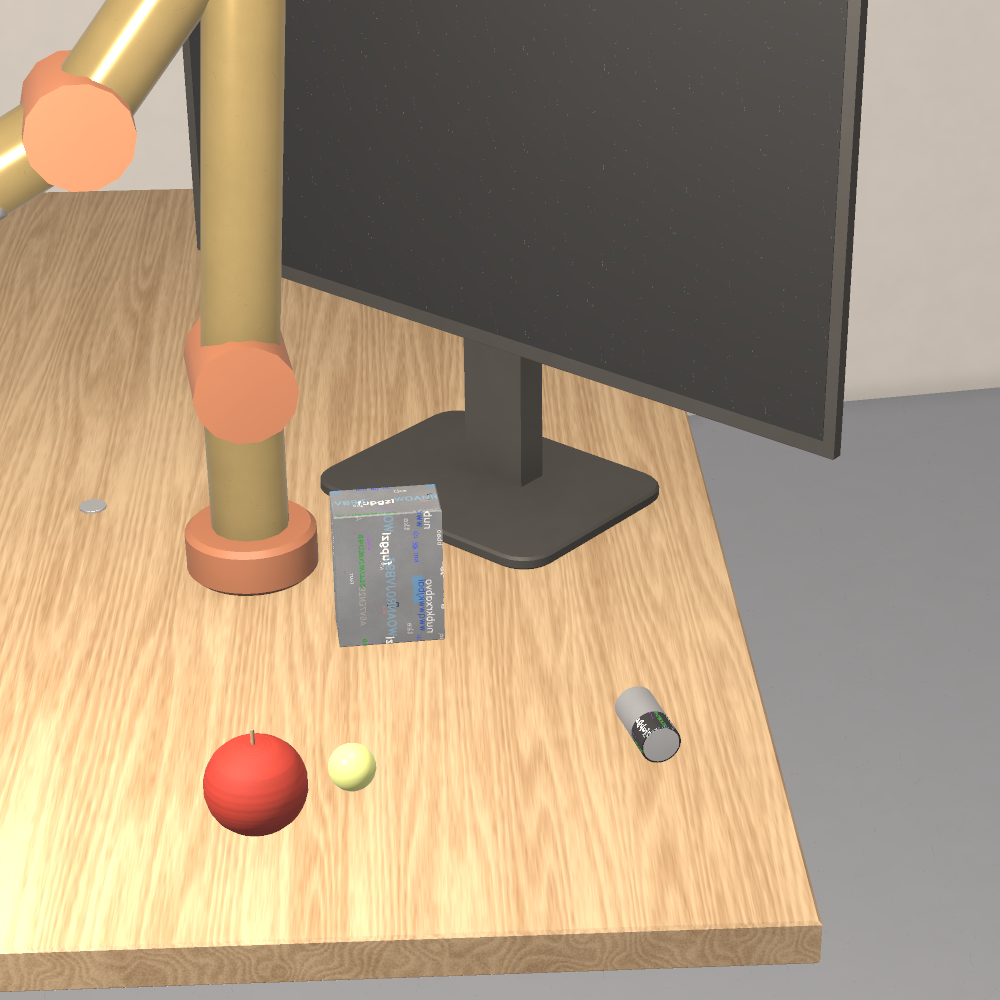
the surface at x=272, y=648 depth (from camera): 1.6 meters
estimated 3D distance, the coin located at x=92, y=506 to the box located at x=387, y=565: 0.3 meters
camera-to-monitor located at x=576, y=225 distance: 1.6 meters
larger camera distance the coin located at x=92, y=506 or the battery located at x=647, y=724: the coin
